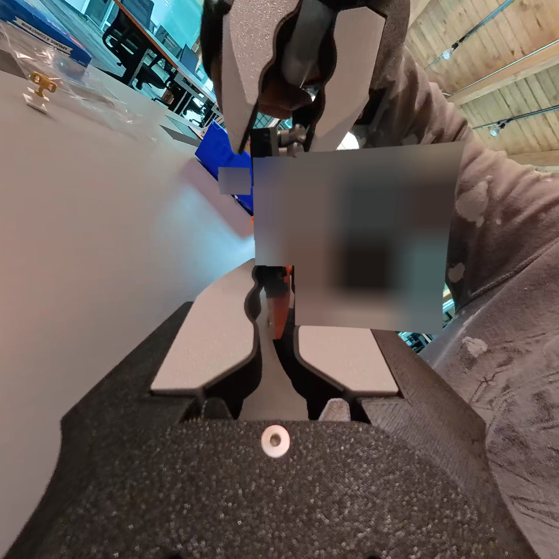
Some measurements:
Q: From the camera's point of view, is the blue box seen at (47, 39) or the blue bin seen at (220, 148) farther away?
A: The blue bin
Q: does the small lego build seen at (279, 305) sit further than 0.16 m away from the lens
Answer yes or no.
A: No
